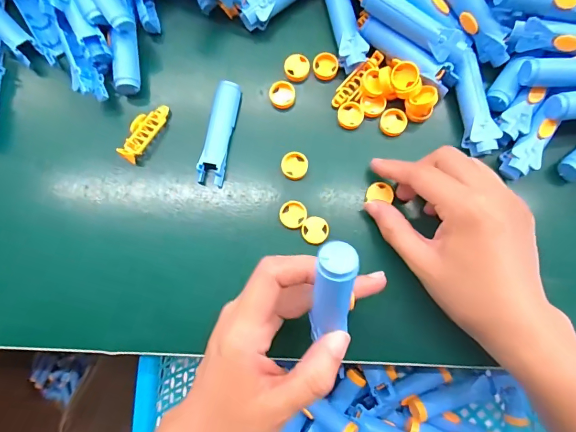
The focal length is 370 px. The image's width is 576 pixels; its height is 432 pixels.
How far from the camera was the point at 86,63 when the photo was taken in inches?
10.97

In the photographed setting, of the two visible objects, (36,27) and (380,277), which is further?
(36,27)

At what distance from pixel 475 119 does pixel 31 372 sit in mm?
1106

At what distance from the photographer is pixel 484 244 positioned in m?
0.196

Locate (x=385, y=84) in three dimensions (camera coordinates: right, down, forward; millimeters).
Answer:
(71, -94, 264)

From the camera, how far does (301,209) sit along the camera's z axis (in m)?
0.268

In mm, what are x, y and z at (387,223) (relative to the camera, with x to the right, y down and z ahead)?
(65, 5, 237)

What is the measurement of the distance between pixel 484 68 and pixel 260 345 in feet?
0.829

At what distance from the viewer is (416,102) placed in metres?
0.264

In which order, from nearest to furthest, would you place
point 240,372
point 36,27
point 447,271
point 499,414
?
point 240,372
point 447,271
point 36,27
point 499,414

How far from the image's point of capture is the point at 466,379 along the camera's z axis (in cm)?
33.2

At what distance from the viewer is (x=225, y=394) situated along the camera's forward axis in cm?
18.5

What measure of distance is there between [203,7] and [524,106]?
0.251 metres

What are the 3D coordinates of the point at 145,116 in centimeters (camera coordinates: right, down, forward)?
(-10.6, -7.4, 28.3)

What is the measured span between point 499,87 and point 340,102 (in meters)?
0.115

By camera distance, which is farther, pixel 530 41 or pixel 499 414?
pixel 499 414

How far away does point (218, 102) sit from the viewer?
27.6 cm

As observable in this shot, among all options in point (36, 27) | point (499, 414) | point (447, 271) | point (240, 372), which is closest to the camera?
point (240, 372)

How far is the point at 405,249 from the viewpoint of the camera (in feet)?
0.748

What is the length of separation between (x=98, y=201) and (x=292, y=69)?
0.640ft

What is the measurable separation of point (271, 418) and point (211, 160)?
0.567 ft

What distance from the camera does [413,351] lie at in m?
0.263

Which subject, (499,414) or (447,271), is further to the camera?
(499,414)
